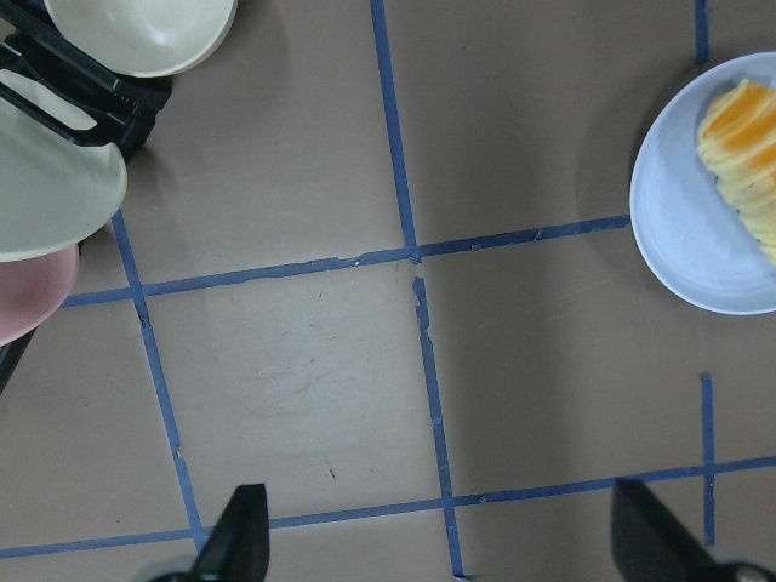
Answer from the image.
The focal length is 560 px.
The lateral offset of the bread from the gripper fingertips is 0.24 meters to the right.
The fingertips would come level with the bread after a forward move of 0.26 meters.
To bring the jaws onto the bread vertically in the wrist view, the gripper should travel 0.15 meters up.
